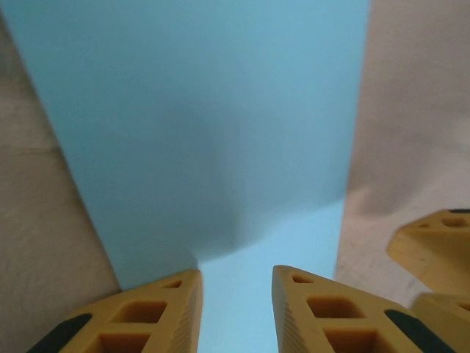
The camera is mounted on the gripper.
- Quick one: lateral offset from the jaws to the blue paper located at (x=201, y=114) (mm)?
- 8 millimeters left
- In the wrist image, what vertical offset does the blue paper have from the end effector's pointing axis (mm)?
- 54 millimeters up
- Can you tell how far the blue paper is from the camera (mm)?
- roughly 71 millimeters
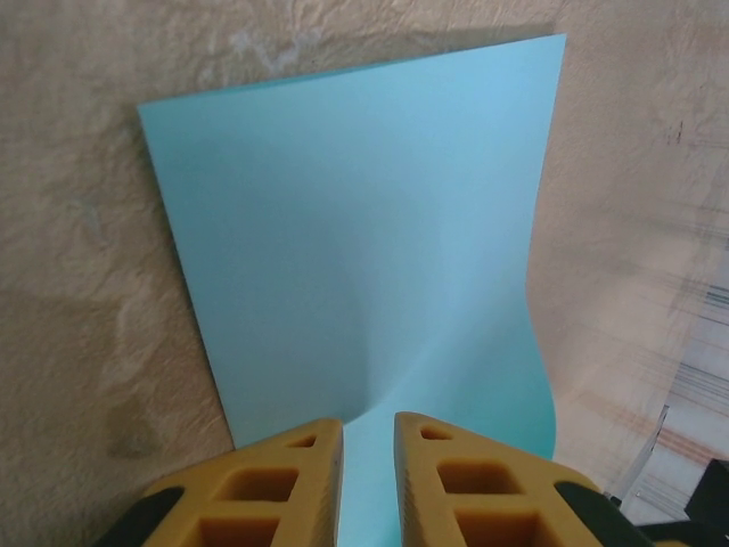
- In the wrist image, what vertical offset does the paper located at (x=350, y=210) have from the end effector's pointing axis (mm)?
- 48 millimeters up
- Can you tell how far the paper is from the camera (mm)?
- roughly 76 millimeters
